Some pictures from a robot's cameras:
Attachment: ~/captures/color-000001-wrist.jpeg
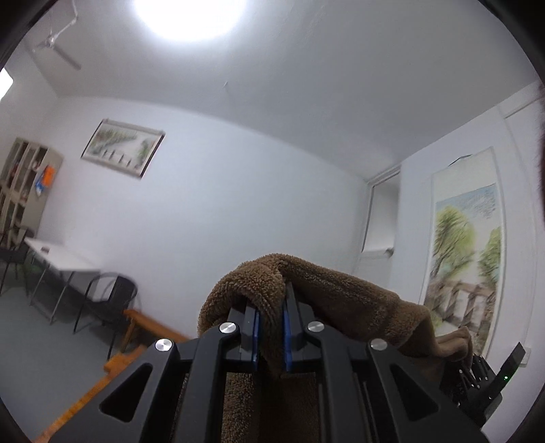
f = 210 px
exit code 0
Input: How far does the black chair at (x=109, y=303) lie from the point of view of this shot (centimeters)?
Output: 171
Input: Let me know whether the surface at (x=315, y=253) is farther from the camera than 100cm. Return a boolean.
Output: true
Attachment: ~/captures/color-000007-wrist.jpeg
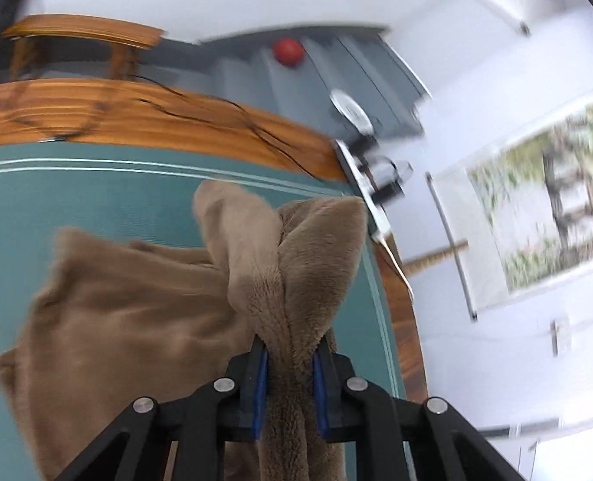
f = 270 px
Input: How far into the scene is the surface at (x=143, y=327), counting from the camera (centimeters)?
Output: 21
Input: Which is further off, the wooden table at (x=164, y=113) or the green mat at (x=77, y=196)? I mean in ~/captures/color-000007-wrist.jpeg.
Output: wooden table
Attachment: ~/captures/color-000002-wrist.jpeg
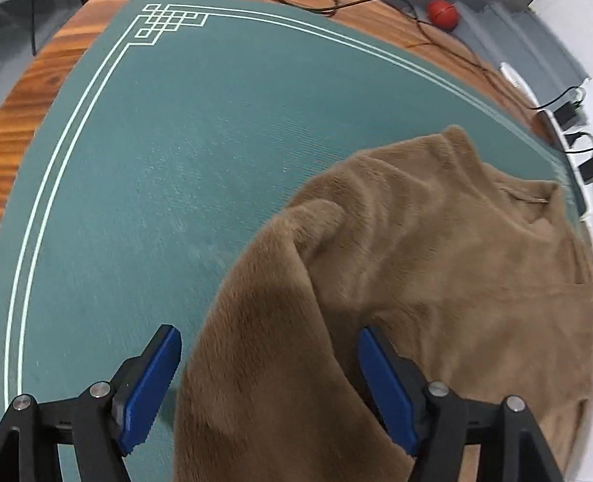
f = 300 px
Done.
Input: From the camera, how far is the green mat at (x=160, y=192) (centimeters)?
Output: 16
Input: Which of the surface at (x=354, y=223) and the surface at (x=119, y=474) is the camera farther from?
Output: surface at (x=354, y=223)
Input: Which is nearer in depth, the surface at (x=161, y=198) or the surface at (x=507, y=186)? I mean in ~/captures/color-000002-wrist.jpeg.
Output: surface at (x=161, y=198)
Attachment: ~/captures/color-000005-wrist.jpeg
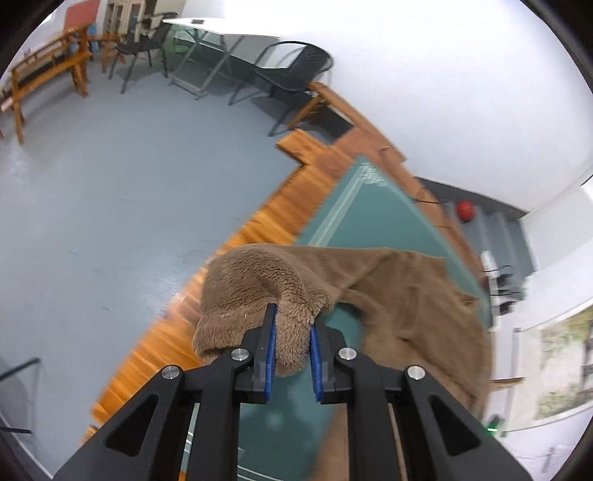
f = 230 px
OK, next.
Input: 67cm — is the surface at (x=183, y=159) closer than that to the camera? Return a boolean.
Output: false
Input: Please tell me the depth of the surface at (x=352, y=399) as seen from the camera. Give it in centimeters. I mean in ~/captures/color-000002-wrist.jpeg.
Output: 12
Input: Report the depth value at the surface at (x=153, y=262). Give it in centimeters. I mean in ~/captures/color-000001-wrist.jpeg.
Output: 199
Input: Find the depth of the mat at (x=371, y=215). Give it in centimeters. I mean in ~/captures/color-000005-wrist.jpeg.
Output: 50
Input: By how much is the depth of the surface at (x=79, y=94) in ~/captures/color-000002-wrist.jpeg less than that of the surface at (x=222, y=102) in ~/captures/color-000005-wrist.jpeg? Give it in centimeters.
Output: 148
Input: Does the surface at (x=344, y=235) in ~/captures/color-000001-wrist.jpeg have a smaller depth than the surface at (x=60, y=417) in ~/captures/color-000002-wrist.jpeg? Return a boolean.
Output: false
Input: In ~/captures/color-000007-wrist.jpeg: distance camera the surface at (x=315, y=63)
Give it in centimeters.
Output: 144
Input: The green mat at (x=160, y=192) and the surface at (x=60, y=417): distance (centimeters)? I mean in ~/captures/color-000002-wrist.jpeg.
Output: 14
